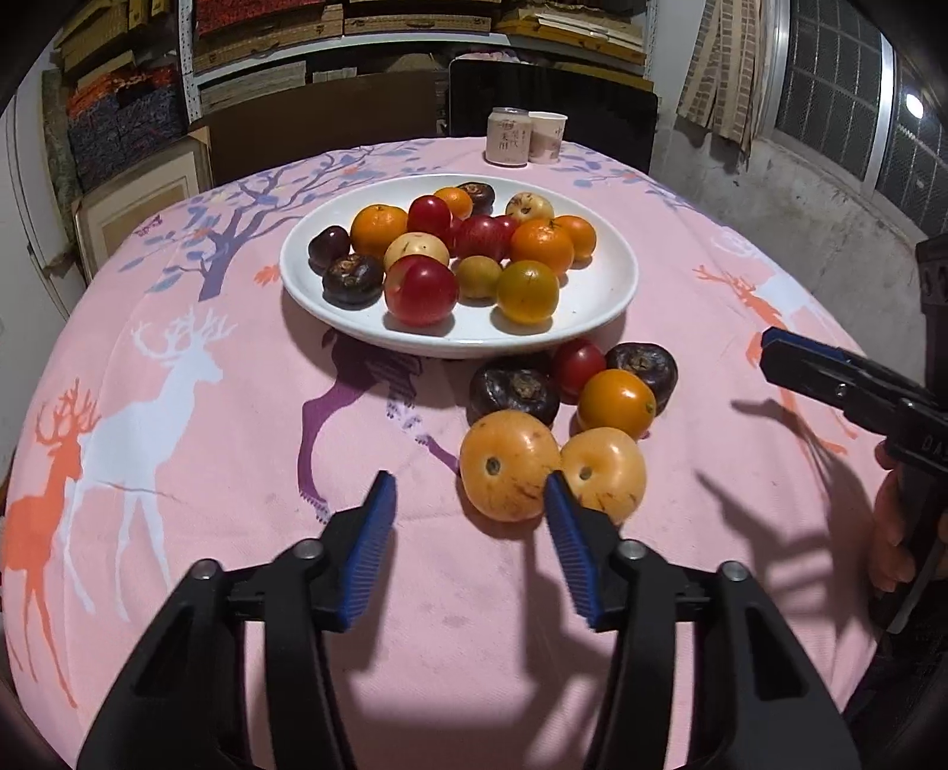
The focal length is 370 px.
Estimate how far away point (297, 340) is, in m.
0.207
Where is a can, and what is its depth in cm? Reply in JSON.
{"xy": [508, 124], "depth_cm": 41.3}
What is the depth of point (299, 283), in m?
0.199
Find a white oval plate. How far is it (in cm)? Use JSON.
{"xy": [597, 292], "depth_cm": 23.7}
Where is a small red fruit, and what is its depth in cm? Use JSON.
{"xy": [419, 284], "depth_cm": 18.1}
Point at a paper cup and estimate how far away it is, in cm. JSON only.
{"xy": [548, 124], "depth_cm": 43.3}
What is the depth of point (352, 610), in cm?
6.7
